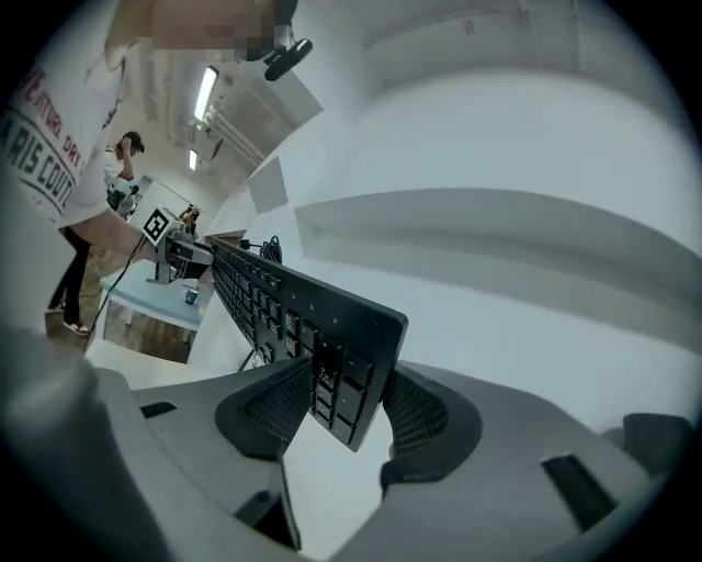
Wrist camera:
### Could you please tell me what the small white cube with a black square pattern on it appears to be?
It appears to be a cube-shaped visual tracking marker.

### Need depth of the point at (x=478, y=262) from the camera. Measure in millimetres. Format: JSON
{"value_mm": 352}

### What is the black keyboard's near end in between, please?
The two black gripper fingers

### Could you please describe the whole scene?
A gripper holds one end of a black keyboard in a bright room with white walls, while another gripper device is at its far end. A person in a white printed T-shirt stands close by on the left. Further back are another person in a dark cap, a light blue table and ceiling lights.

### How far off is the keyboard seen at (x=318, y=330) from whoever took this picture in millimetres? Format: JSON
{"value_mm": 92}

